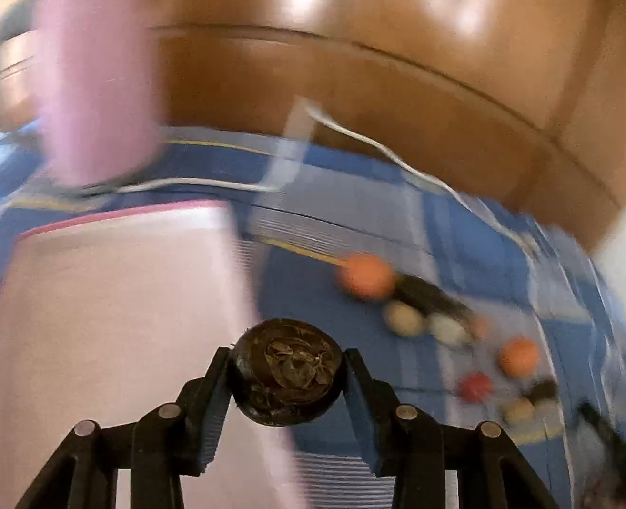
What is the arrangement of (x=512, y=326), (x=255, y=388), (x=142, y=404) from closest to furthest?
(x=255, y=388) < (x=142, y=404) < (x=512, y=326)

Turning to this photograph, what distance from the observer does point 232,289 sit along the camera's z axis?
181mm

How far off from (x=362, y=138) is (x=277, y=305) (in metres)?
0.255

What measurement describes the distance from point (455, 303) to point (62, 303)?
318 millimetres

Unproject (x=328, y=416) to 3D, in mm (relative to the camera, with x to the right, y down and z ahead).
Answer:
(12, 102, 165)

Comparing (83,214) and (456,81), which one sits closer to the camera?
(83,214)

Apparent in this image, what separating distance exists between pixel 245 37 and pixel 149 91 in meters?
0.165

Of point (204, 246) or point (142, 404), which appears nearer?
point (142, 404)

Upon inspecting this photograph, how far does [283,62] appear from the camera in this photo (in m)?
0.338

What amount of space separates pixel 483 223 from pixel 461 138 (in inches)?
5.85

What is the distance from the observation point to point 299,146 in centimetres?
38.7

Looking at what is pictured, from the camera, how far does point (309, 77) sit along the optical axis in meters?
0.353

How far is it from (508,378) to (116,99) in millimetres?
463

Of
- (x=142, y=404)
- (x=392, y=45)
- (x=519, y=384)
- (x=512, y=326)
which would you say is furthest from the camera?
(x=392, y=45)

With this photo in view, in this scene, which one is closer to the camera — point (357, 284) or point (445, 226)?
point (357, 284)

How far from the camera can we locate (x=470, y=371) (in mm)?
216

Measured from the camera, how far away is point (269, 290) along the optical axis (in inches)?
8.67

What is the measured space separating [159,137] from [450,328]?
0.356 m

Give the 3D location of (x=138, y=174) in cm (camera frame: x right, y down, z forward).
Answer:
(-18.7, -9.2, 27.0)

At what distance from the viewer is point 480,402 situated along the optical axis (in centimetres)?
19.6

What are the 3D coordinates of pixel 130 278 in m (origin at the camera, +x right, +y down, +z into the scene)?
(-0.138, 0.016, 0.190)

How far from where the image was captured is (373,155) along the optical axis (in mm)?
418

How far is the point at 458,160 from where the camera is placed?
0.419 m
